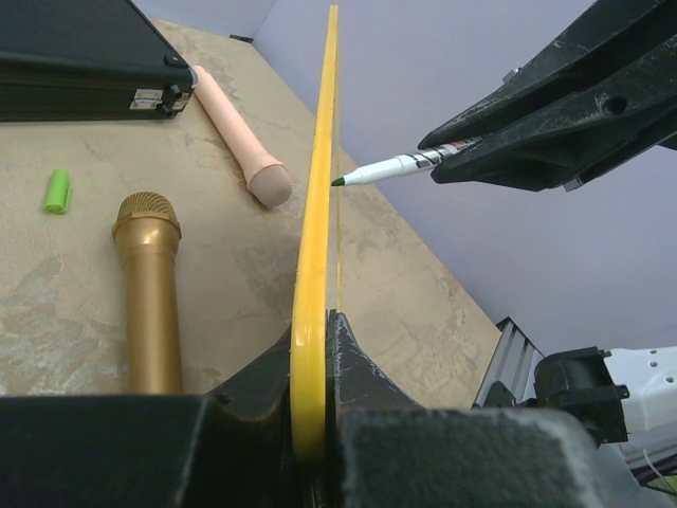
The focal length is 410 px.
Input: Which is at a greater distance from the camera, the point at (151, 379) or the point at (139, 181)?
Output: the point at (139, 181)
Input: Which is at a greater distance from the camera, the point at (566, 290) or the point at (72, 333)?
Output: the point at (566, 290)
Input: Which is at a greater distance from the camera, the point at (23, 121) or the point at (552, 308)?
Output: the point at (552, 308)
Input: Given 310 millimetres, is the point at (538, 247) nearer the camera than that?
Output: nope
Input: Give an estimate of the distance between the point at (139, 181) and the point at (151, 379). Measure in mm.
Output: 211 millimetres
